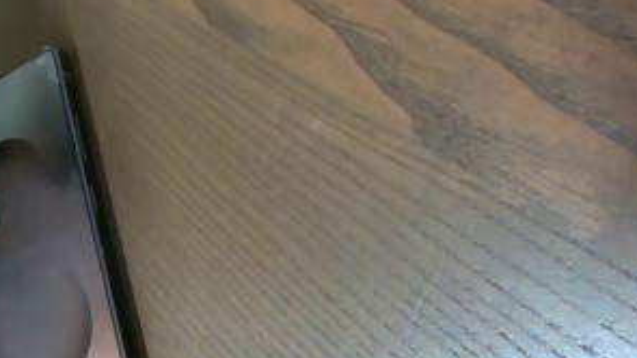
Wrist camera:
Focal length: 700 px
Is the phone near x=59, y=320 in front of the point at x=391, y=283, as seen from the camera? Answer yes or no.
No

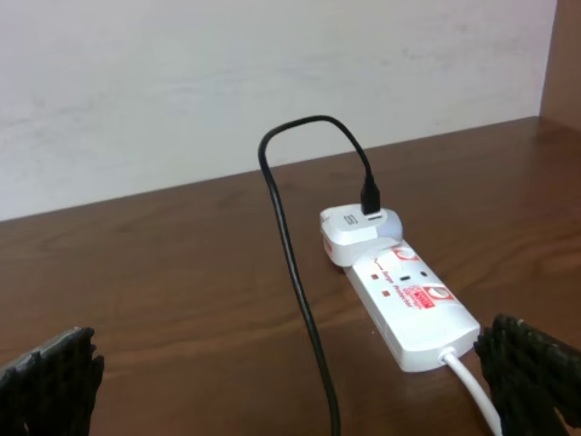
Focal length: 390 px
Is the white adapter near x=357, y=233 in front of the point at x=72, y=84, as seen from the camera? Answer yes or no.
Yes

